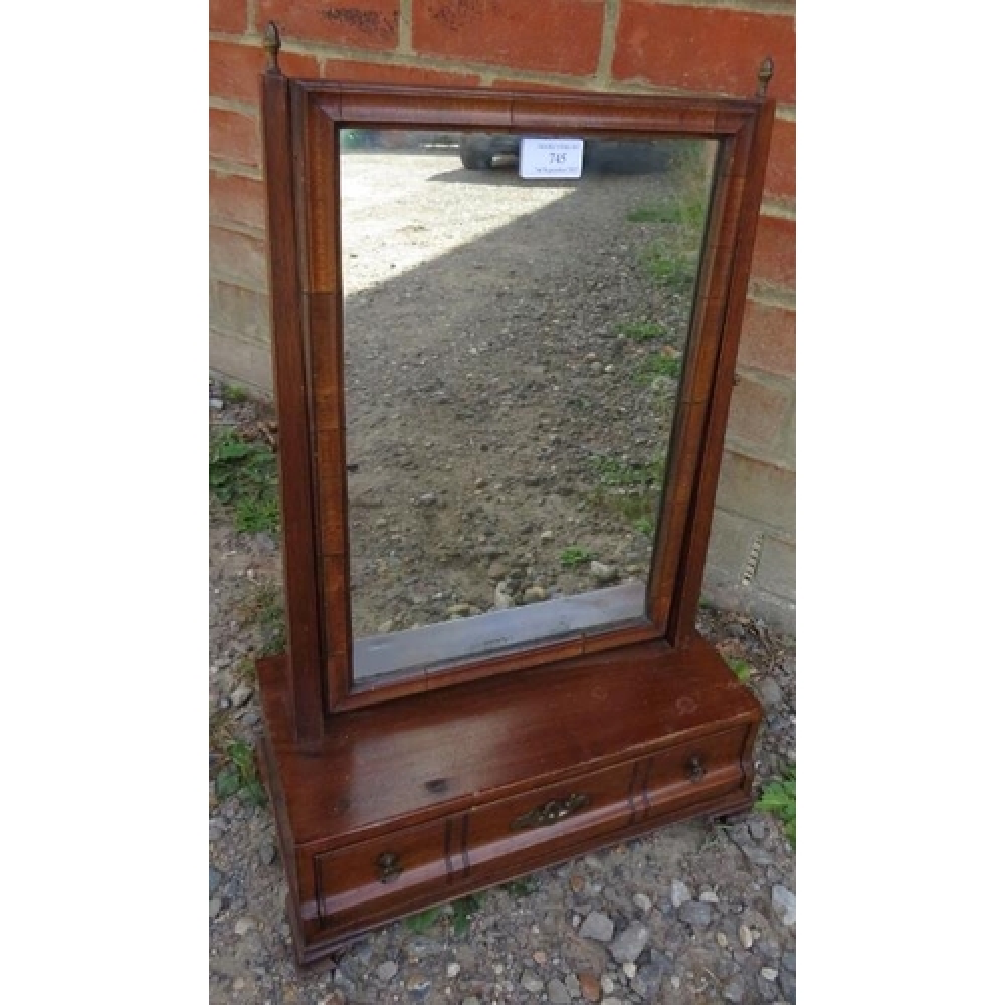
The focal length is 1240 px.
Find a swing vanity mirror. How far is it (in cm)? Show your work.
Location: (493, 481)
Endpoints: (461, 891), (525, 95)
Span in pixels = sqrt((525 - 461)^2 + (891 - 95)^2) = 799 px
Real span ≈ 58.3 cm
Distance = focal length * real span / span in pixels = 1240 * 58.3 / 799 = 90.5 cm
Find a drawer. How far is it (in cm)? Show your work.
Location: (549, 817)
Endpoints: (465, 845), (630, 786)
Span in pixels = sqrt((630 - 465)^2 + (845 - 786)^2) = 175 px
Real span ≈ 13.4 cm
Distance = focal length * real span / span in pixels = 1240 * 13.4 / 175 = 94.9 cm
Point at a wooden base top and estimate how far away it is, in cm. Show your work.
Location: (489, 736)
Endpoints: (276, 780), (738, 684)
Span in pixels = sqrt((738 - 276)^2 + (780 - 684)^2) = 472 px
Real span ≈ 35.4 cm
Distance = focal length * real span / span in pixels = 1240 * 35.4 / 472 = 93.0 cm
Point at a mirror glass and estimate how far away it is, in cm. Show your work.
Location: (509, 382)
Endpoints: (469, 660), (545, 137)
Span in pixels = sqrt((545 - 469)^2 + (660 - 137)^2) = 528 px
Real span ≈ 38.7 cm
Distance = focal length * real span / span in pixels = 1240 * 38.7 / 528 = 90.9 cm
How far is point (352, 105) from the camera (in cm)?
73.8
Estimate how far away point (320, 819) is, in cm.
86.2
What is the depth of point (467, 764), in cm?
90.4
